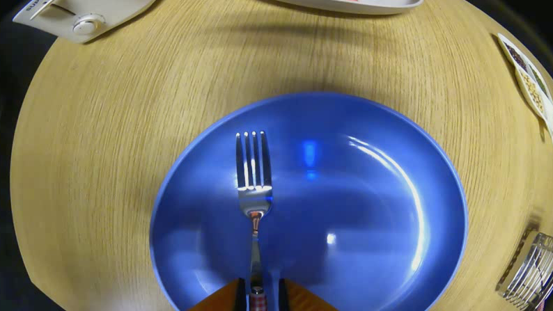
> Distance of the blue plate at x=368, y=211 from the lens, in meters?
0.134
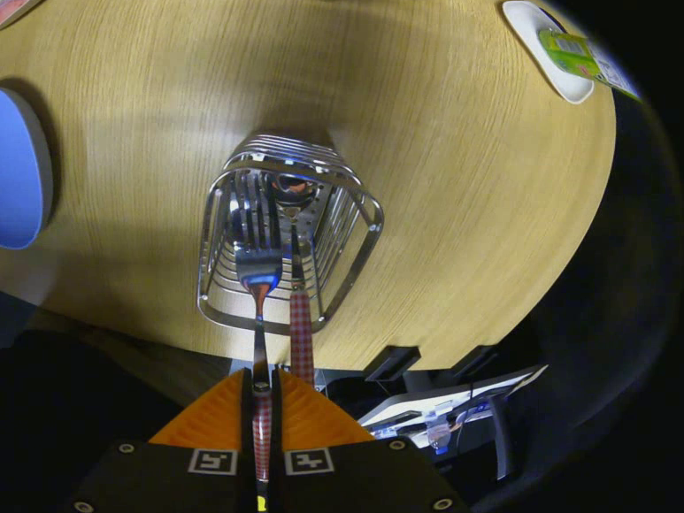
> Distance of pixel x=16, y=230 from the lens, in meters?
0.163
